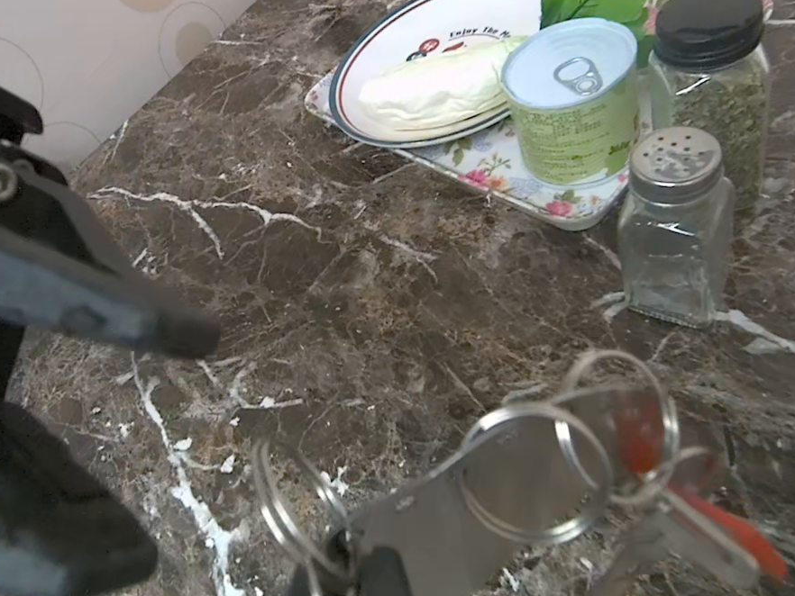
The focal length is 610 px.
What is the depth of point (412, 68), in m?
0.43
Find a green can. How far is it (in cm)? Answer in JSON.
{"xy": [570, 79], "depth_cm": 34.1}
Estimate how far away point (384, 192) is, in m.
0.44
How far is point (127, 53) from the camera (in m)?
0.75
